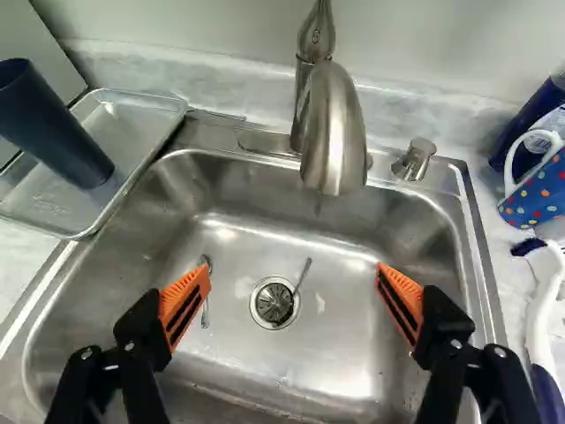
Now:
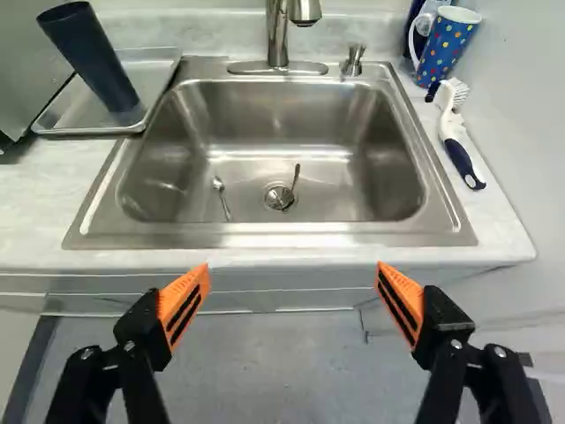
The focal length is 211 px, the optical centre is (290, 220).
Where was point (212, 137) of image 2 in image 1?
[210, 204]
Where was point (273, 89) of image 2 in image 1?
[291, 176]
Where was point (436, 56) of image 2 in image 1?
[549, 200]
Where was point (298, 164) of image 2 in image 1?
[310, 259]
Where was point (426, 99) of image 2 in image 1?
[514, 251]
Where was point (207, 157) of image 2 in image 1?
[199, 227]
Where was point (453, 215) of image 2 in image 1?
out of view
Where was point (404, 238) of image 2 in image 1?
out of view
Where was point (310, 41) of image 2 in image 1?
hidden
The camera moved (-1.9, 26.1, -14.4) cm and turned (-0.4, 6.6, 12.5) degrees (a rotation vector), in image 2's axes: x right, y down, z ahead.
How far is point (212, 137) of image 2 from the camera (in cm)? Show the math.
Match in image 1: (210, 204)
Lens distortion: small
Corrected for the turn = (210, 204) rotated by (0.4, -6.6, -12.5) degrees = (179, 223)
Parallax in y = 223 − 137 = 86 px
Pixels from centre = 223 − 220 = 3 px
Depth = (focal length × move down − pixels from centre × move ahead) ÷ parallax = (211 × 26.1 − 3 × (-14.4)) ÷ 86 = (5507.1 − (-43.2)) ÷ 86 = 5550.3 ÷ 86 = 64.5 cm
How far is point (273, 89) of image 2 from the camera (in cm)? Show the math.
Match in image 1: (291, 176)
Lens distortion: small
Corrected for the turn = (291, 176) rotated by (0.4, -6.6, -12.5) degrees = (257, 178)
Parallax in y = 178 − 89 = 89 px
Pixels from centre = 178 − 220 = -42 px
Depth = (focal length × move down − pixels from centre × move ahead) ÷ parallax = (211 × 26.1 − (-42) × (-14.4)) ÷ 89 = (5507.1 − 604.8) ÷ 89 = 4902.3 ÷ 89 = 55.1 cm
